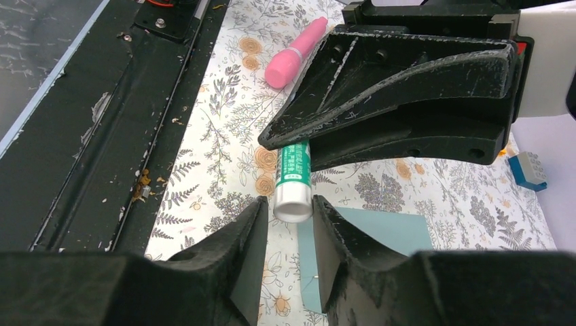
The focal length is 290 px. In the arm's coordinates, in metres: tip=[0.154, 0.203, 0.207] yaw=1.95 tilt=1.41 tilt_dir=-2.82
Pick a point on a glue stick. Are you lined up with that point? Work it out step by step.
Glue stick: pixel (293, 197)
Spot straight below the gripper: (289, 202)
Gap right in the image ≈ -0.002 m
Gap up in the image ≈ -0.001 m
Image right, in the arm's axes = (cos(yaw), sin(yaw)) = (cos(1.95), sin(1.95)) = (-0.370, 0.929)
Image up, in the arm's axes = (-sin(yaw), cos(yaw)) = (-0.929, -0.370)
Move = gap right × image right + gap up × image up = -0.002 × (-0.370, 0.929) + (-0.001) × (-0.929, -0.370) = (0.002, -0.001) m
Target = tip + move = (0.154, 0.203) + (0.002, -0.001) = (0.156, 0.202) m
Length of the move = √(0.002² + (-0.001)²) = 0.002 m
Lined up (within 0.02 m)? 0.002 < 0.02, so yes
